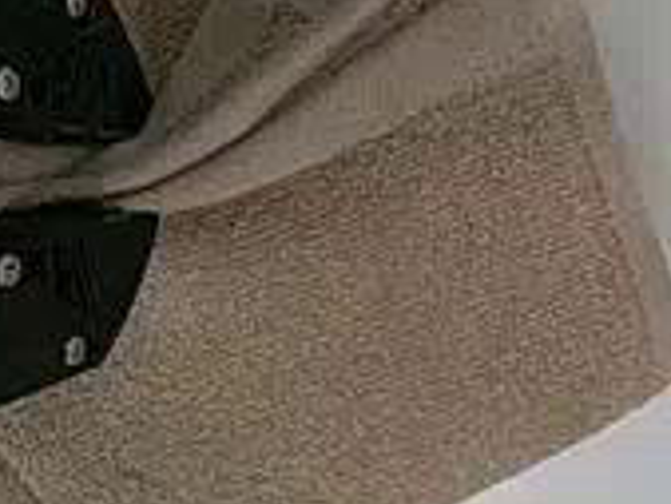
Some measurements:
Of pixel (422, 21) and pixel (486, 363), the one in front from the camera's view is pixel (422, 21).
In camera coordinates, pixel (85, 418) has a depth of 23 cm.
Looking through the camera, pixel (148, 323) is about 22 cm away.
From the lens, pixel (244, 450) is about 24 cm away.
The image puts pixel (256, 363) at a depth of 23 cm.
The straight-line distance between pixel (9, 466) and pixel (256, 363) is 7 cm.
